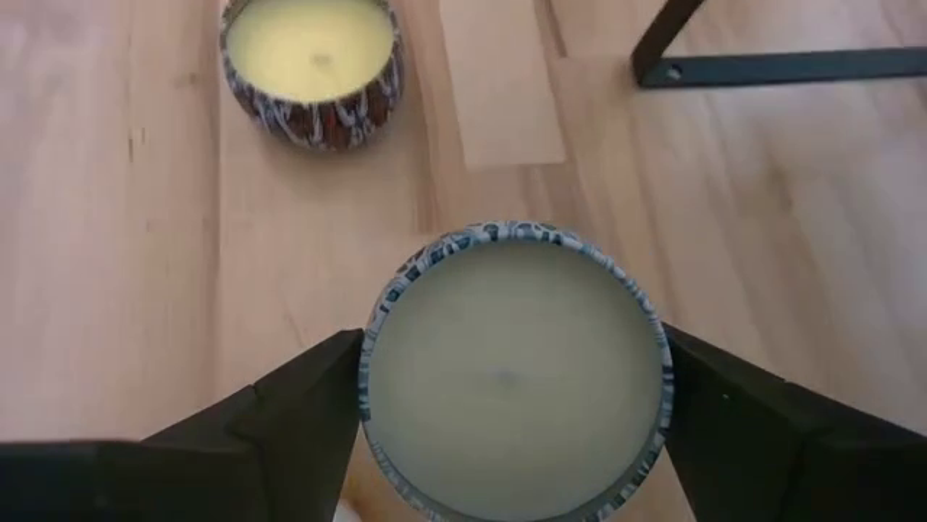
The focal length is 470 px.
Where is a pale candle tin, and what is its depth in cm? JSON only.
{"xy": [516, 369], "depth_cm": 9.2}
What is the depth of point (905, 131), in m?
0.216
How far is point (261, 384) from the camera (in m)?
0.073
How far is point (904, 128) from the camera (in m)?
0.216
